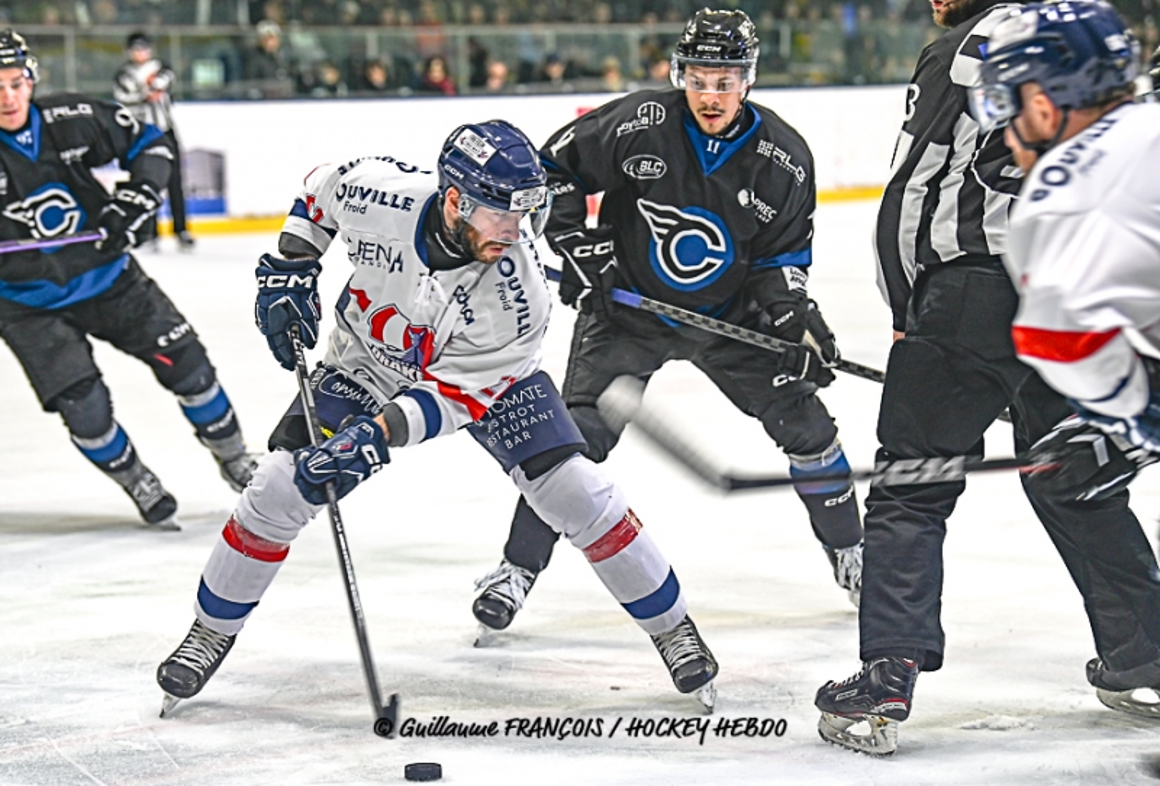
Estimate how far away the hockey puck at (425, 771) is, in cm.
486.3
